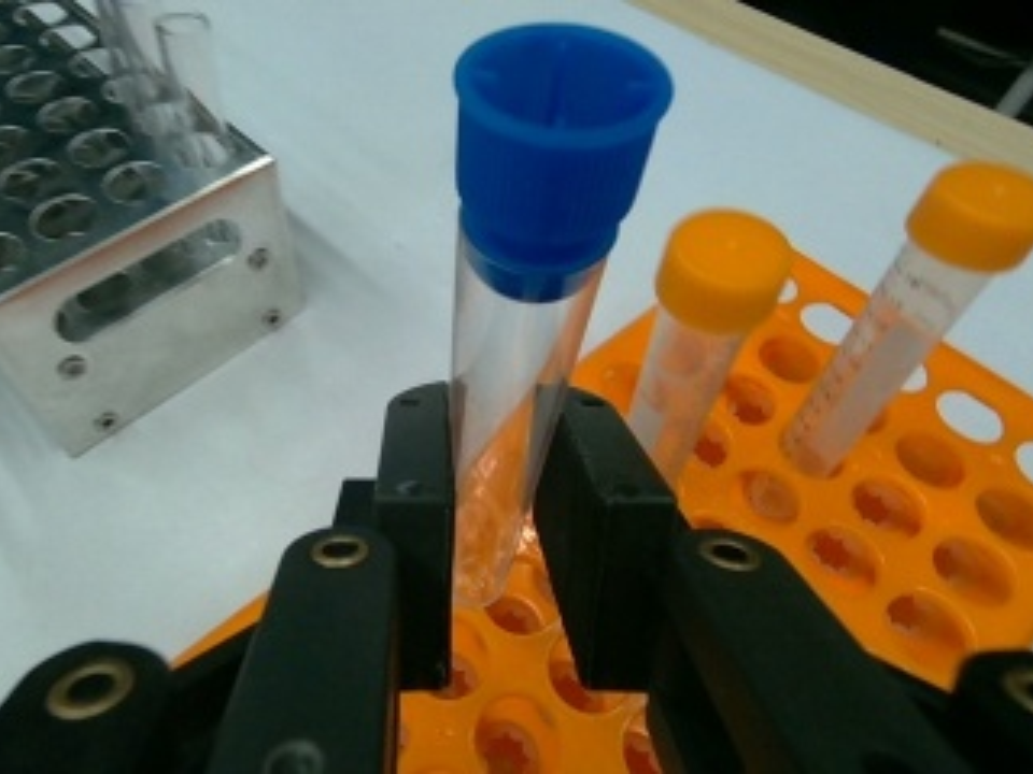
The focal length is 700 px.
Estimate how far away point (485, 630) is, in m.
0.161
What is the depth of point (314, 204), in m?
0.320
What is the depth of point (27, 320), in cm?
19.7
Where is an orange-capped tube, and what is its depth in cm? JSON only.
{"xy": [986, 211], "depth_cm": 12.3}
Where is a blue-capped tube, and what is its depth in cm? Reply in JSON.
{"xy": [563, 88], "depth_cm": 5.4}
